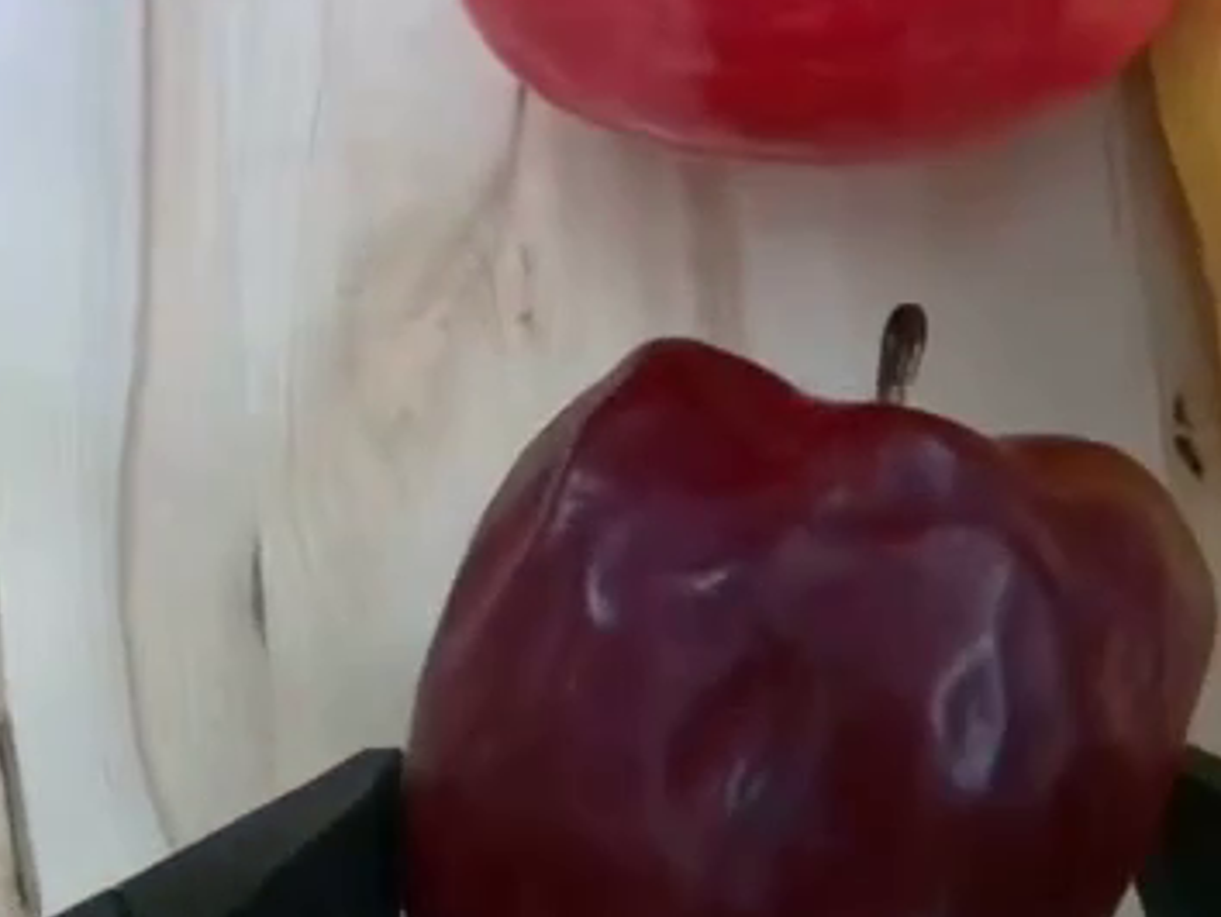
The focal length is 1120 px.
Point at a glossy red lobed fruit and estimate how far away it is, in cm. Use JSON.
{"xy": [829, 632], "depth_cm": 7.9}
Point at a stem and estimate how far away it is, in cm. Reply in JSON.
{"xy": [905, 336], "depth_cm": 13.7}
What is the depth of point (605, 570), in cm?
8.2
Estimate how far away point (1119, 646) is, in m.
0.08
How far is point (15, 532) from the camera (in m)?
0.14
